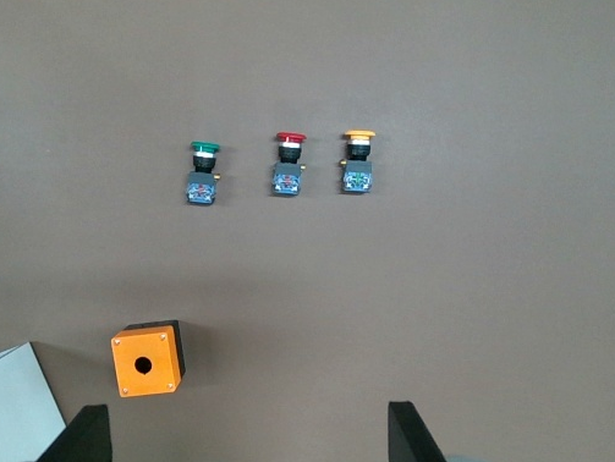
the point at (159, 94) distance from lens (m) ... 0.61
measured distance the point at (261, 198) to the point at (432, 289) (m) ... 0.26
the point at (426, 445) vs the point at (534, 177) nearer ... point at (426, 445)
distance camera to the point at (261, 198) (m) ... 0.63
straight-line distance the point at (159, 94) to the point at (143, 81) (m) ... 0.03
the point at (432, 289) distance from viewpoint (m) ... 0.65
